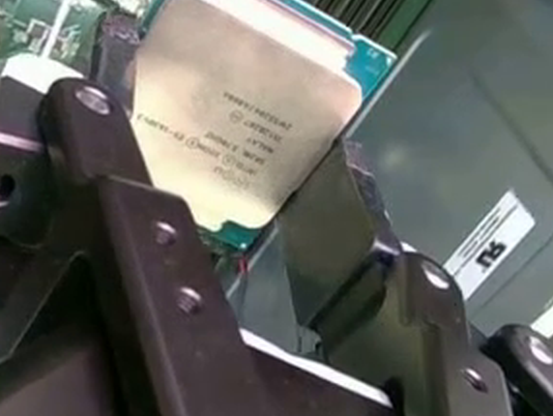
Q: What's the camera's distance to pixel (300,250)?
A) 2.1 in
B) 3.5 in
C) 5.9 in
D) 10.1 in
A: C) 5.9 in
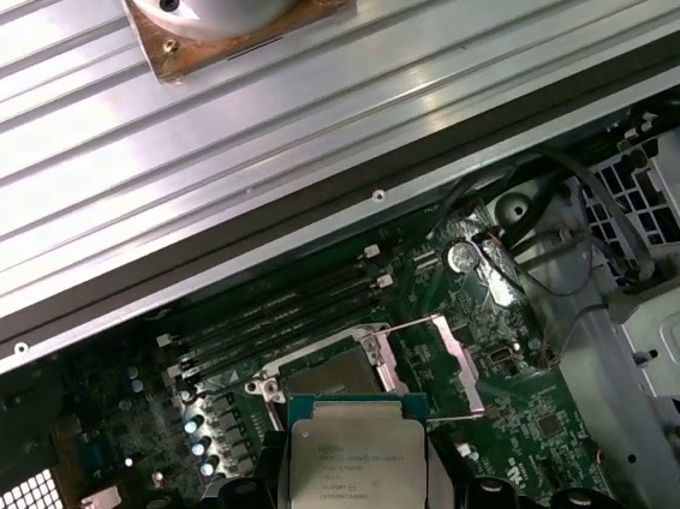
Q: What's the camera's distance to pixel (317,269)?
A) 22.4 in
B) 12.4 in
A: B) 12.4 in
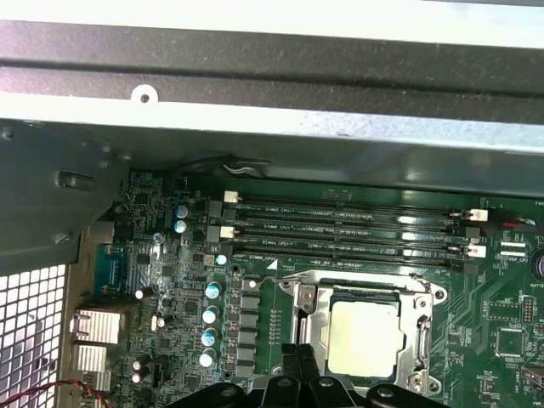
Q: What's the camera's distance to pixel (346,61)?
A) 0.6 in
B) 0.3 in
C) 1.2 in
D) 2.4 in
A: D) 2.4 in
